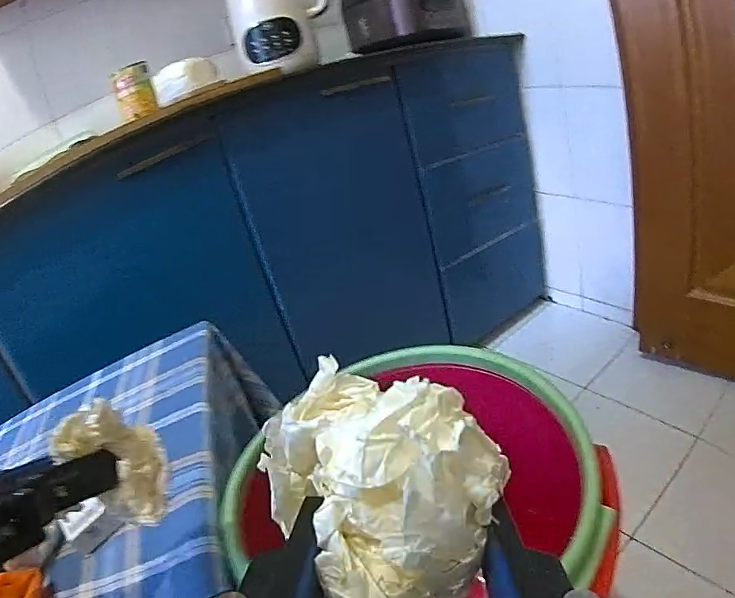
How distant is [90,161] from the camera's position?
0.641m

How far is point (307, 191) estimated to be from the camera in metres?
0.878

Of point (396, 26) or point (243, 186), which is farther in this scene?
point (396, 26)

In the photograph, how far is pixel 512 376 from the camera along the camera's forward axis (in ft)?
1.144

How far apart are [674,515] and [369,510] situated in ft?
2.863

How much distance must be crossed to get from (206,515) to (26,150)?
44.52 inches

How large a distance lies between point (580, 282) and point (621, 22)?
0.753 m

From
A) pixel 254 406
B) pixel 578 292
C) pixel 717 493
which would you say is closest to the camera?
pixel 254 406

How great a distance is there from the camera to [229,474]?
0.339 m

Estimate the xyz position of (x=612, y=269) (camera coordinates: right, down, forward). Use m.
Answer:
(0.646, -0.097, 1.188)

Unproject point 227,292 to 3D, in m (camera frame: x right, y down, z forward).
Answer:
(-0.244, -0.017, 0.830)

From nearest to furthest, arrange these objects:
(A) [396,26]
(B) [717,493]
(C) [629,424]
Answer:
1. (B) [717,493]
2. (C) [629,424]
3. (A) [396,26]

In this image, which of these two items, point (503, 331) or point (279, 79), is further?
point (503, 331)

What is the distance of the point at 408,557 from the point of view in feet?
0.277

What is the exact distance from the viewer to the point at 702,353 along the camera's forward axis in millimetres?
932

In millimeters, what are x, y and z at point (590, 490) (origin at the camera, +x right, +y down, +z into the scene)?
(131, 109, 248)

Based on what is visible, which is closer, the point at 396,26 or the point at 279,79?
the point at 279,79

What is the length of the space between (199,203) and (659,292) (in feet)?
3.152

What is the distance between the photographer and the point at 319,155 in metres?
0.876

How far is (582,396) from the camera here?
1026mm

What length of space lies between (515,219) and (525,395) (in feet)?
3.210

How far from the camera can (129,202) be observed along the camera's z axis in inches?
27.35

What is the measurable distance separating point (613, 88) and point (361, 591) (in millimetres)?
1167
